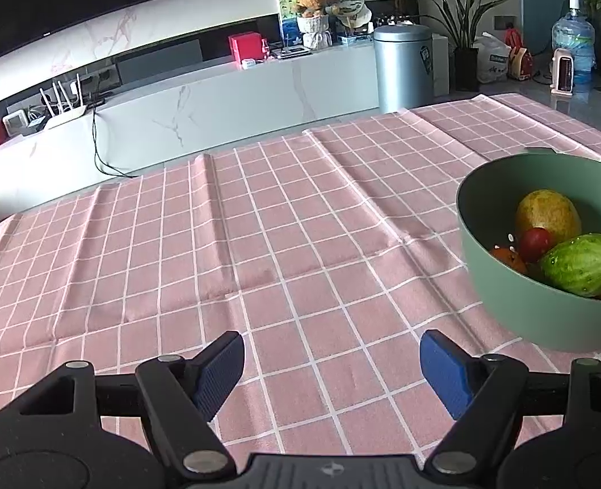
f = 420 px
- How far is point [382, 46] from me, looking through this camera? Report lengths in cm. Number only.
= 156.5
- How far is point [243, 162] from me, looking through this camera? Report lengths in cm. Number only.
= 59.6
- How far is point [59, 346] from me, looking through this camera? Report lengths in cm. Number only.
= 34.2
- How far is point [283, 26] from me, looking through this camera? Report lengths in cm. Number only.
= 177.7
